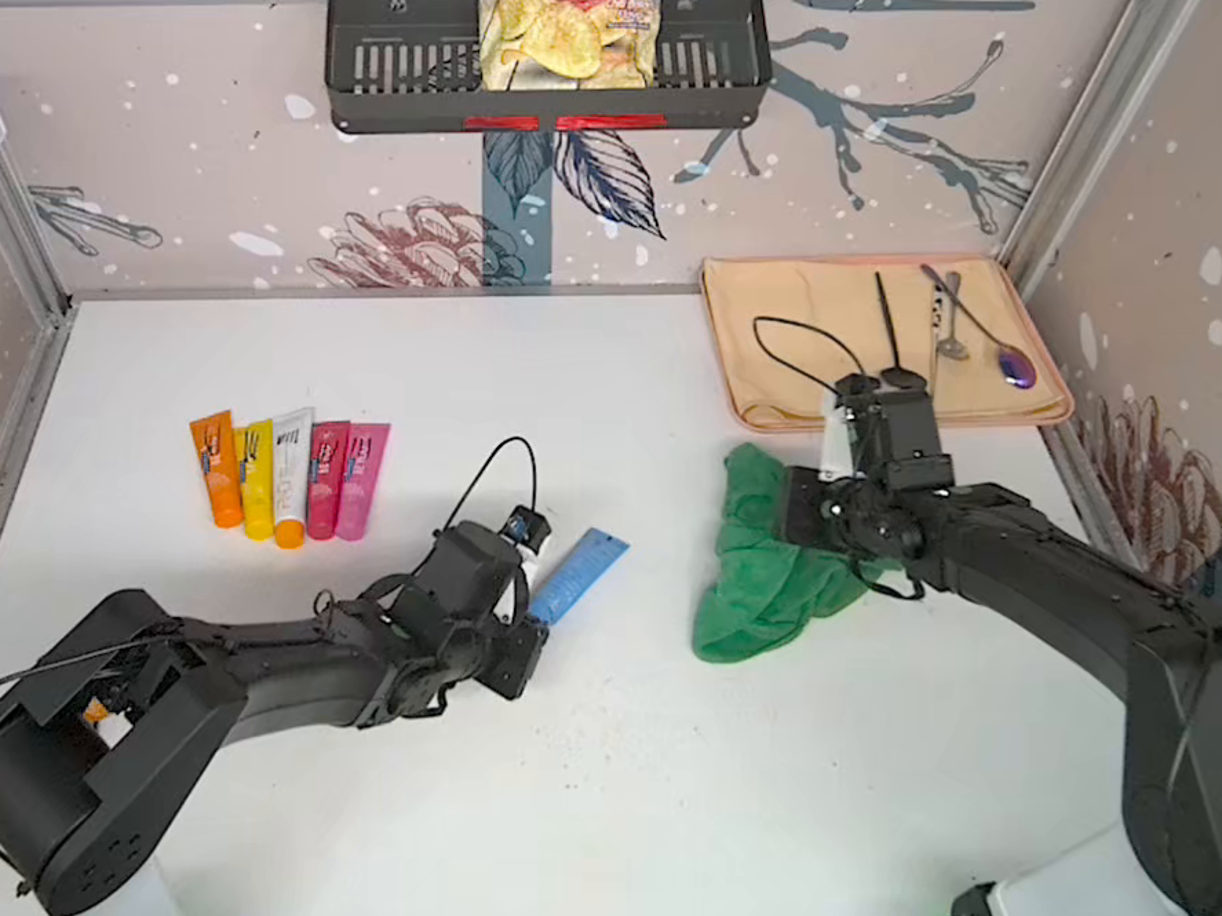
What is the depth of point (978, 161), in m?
1.176
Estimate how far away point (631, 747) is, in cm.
87.7
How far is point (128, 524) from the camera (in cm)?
102.1
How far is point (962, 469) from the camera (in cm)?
107.9
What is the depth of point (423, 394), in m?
1.130
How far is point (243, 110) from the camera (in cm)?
109.5
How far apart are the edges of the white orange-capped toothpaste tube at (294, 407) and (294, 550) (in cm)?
17.0
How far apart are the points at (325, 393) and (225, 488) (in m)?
0.164
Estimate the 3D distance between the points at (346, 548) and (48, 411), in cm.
39.3
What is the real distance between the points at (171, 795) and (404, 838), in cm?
41.5
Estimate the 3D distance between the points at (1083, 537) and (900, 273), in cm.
38.0
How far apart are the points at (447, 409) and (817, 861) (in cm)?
56.2
